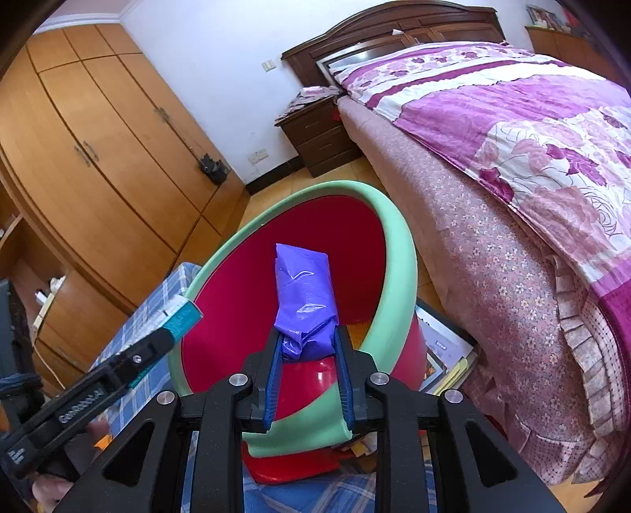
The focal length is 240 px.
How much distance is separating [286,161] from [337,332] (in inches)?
83.57

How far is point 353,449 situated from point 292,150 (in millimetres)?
2087

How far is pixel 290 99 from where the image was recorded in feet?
5.212

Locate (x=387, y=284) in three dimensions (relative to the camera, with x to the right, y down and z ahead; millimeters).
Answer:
(41, 7, 124)

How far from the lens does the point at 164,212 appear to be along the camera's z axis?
1.135 metres

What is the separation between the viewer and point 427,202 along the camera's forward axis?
386mm

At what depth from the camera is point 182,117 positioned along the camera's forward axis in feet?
4.777

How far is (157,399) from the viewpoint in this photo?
6.1 cm

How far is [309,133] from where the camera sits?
1505 mm

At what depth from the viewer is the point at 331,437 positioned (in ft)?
0.373

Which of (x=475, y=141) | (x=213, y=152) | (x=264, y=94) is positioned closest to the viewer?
(x=475, y=141)

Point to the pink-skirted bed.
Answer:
[513, 221]

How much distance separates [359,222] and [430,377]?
24.6cm

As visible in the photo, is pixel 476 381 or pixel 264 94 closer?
pixel 476 381

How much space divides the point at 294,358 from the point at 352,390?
41 mm

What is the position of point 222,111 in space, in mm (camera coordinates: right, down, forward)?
(-731, -1316, 1622)

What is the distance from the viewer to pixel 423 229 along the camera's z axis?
1.447 ft

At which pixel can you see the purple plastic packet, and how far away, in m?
(306,300), 0.127 m

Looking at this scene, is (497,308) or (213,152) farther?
(213,152)
